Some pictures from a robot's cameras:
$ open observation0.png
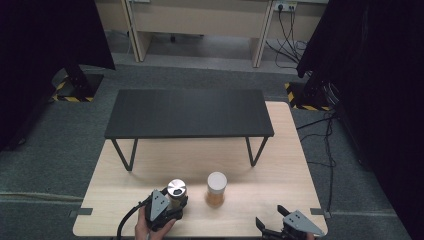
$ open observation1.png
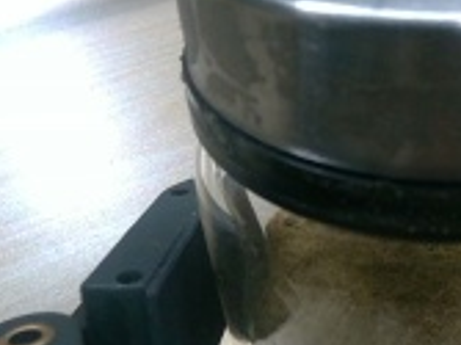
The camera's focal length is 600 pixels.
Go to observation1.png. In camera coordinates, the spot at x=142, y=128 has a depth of 18.6 centimetres.
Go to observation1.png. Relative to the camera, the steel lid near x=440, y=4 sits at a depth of 3.9 centimetres.
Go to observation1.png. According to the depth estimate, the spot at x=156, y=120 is 18.9 centimetres from the camera.
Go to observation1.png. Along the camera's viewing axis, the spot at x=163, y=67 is 21.5 centimetres out.
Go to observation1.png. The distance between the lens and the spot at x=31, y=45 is 24.3 centimetres.
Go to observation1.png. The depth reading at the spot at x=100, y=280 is 7.3 centimetres.
